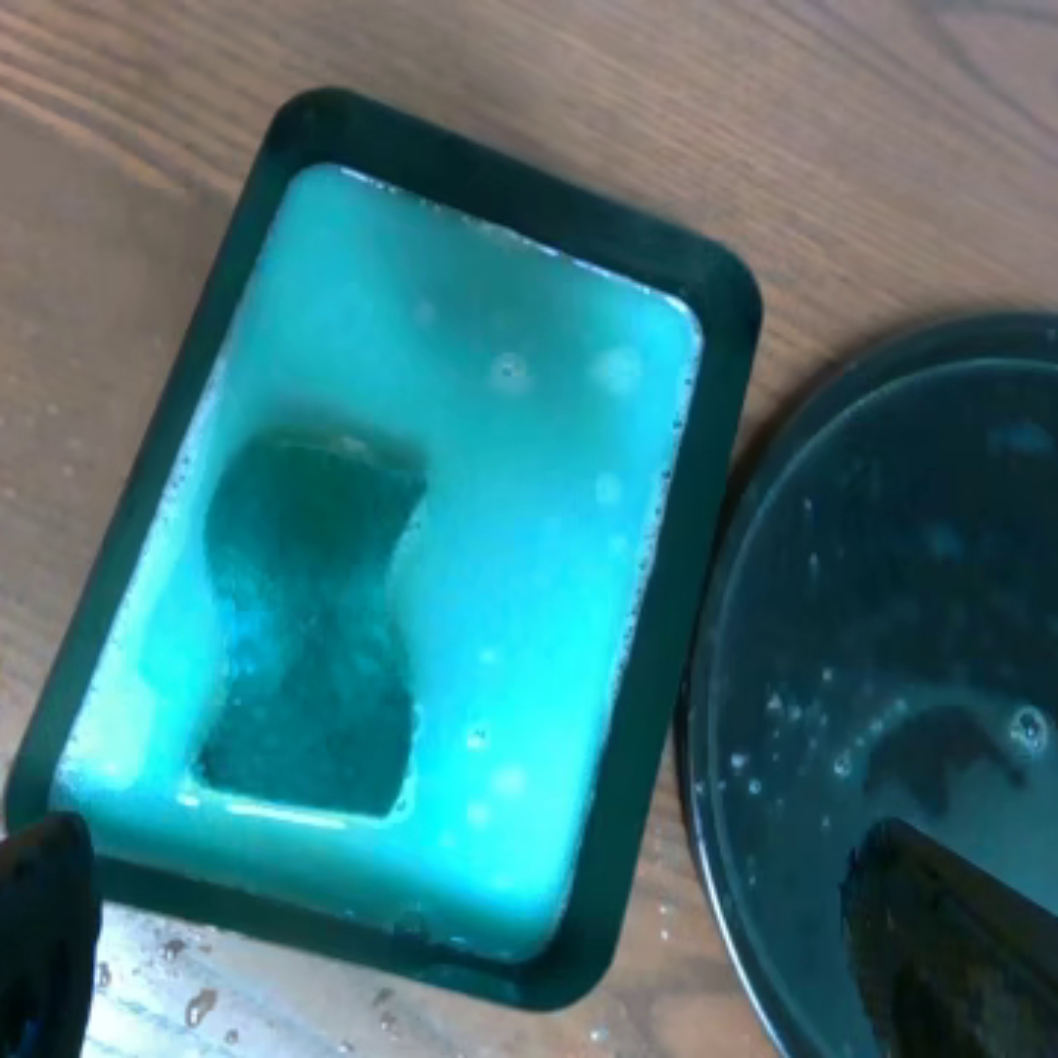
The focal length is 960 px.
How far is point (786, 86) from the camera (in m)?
0.42
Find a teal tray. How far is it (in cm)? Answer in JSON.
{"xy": [659, 733], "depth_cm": 33.7}
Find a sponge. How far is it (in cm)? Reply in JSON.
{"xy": [310, 636], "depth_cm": 32.0}
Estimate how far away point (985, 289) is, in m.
0.43
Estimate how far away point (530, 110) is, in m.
0.39
